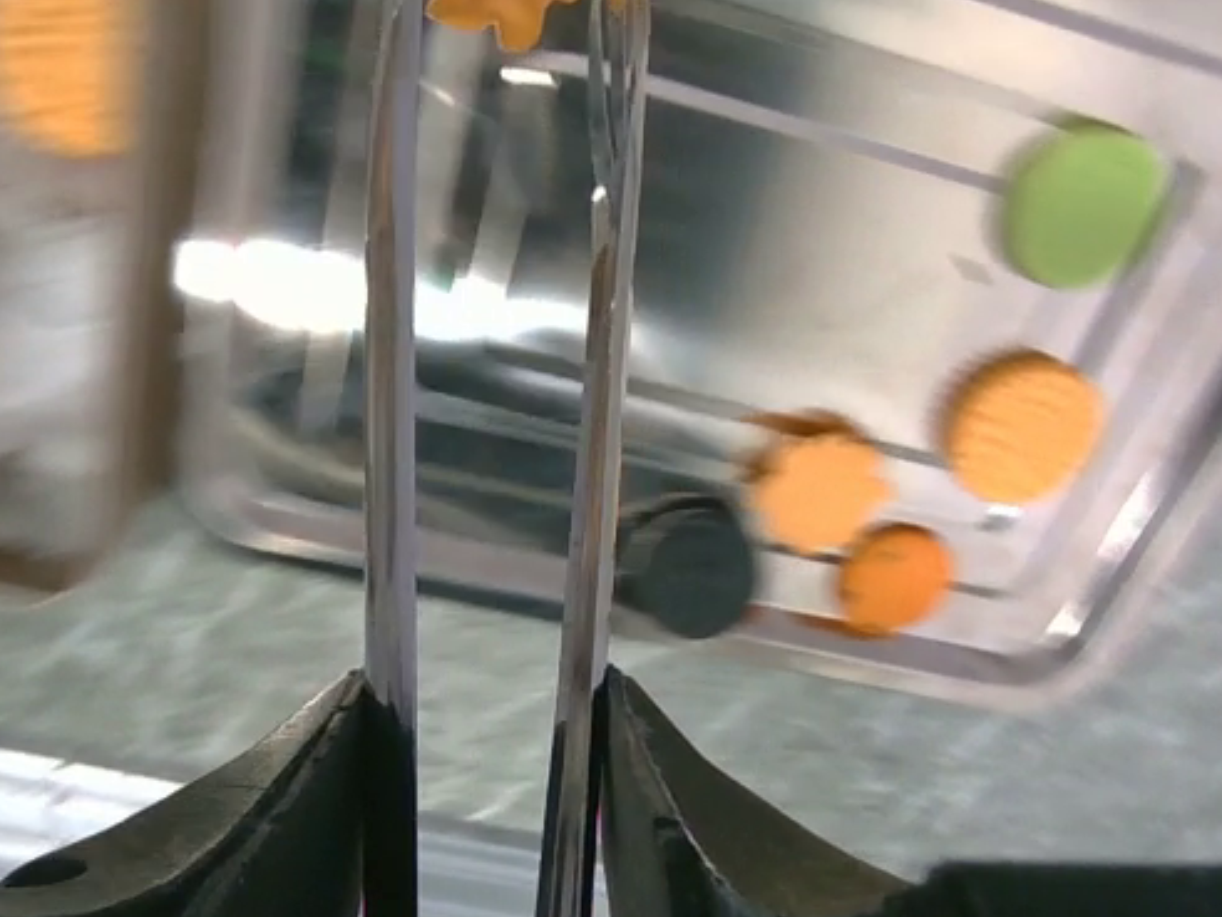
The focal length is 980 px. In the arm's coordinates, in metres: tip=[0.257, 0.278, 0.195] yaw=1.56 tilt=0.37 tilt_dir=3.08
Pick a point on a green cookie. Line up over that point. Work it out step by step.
Green cookie: at (1084, 197)
Going straight down, the gripper lands at: (501, 352)
Offset right in the picture ≈ 0.171 m
Offset up in the picture ≈ 0.046 m
Picture right, in the arm's axes = (cos(yaw), sin(yaw)) = (cos(1.56), sin(1.56)) = (0.011, 1.000)
Picture up, in the arm's axes = (-sin(yaw), cos(yaw)) = (-1.000, 0.011)
Move = offset right · picture right + offset up · picture up = 0.171 · (0.011, 1.000) + 0.046 · (-1.000, 0.011) = (-0.044, 0.172) m
Target = tip + move = (0.257, 0.278) + (-0.044, 0.172) = (0.213, 0.450) m
Length of the move = √((-0.044)² + 0.172²) = 0.178 m
Lined up to begin with (within 0.02 m)? 0.178 ≥ 0.02, so no
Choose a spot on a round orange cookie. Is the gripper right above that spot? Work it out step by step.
Round orange cookie: at (1024, 421)
Going straight down, the gripper lands at: (501, 352)
Offset right in the picture ≈ 0.168 m
Offset up in the picture ≈ -0.021 m
Picture right, in the arm's axes = (cos(yaw), sin(yaw)) = (cos(1.56), sin(1.56)) = (0.011, 1.000)
Picture up, in the arm's axes = (-sin(yaw), cos(yaw)) = (-1.000, 0.011)
Move = offset right · picture right + offset up · picture up = 0.168 · (0.011, 1.000) + (-0.021) · (-1.000, 0.011) = (0.023, 0.168) m
Target = tip + move = (0.257, 0.278) + (0.023, 0.168) = (0.280, 0.446) m
Length of the move = √(0.023² + 0.168²) = 0.170 m
Lined up (within 0.02 m)? 0.170 ≥ 0.02, so no
